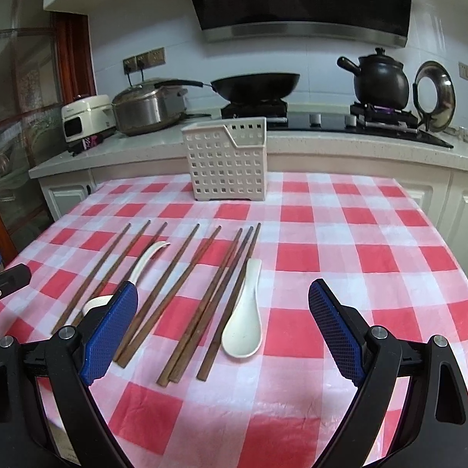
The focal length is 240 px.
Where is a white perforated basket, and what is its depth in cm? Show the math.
Pixel: (225, 151)
Edge pixels: (187, 161), (266, 158)
Size in pixels = √((266 - 187)² + (161 - 158)²) = 79 px
Physical size ≈ 14.5 cm
Depth = focal length · physical size / size in pixels = 240 · 14.5 / 79 = 44.1 cm
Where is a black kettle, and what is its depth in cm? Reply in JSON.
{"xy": [381, 82], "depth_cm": 53.4}
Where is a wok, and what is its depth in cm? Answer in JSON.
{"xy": [244, 89], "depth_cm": 65.7}
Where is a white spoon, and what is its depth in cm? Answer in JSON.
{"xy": [242, 336], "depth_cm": 20.1}
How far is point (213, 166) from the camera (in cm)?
43.2
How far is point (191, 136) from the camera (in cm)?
40.8
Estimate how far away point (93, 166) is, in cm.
67.2
